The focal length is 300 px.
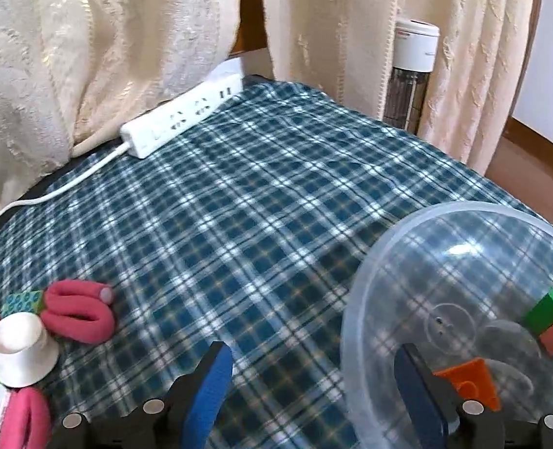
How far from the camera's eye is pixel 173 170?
11.95 inches

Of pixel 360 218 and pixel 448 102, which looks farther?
pixel 448 102

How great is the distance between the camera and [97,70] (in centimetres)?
32.2

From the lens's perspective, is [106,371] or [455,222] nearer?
[106,371]

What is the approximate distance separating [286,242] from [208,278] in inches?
2.38

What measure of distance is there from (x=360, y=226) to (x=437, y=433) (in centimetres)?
17.3

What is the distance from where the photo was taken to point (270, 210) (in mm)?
240

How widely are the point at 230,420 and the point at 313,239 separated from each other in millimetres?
133

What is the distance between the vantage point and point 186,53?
28.9 cm

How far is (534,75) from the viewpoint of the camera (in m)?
1.399

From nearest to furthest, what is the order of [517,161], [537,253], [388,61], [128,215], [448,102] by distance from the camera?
[537,253], [128,215], [388,61], [448,102], [517,161]

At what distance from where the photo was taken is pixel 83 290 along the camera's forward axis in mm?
187

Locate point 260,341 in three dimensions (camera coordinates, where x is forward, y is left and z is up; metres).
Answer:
(0.166, 0.010, -0.067)

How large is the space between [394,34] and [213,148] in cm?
38.2

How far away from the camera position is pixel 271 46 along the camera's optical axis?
433mm

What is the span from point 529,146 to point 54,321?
269.9 cm

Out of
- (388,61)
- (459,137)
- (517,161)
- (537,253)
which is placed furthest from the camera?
(517,161)

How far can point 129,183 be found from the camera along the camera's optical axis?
30.2cm

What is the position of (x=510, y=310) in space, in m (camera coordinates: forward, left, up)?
(0.156, -0.162, -0.054)

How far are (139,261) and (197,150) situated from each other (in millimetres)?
155

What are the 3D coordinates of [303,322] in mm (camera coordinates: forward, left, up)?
(172, -15, -58)

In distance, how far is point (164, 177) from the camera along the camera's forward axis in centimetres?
29.5
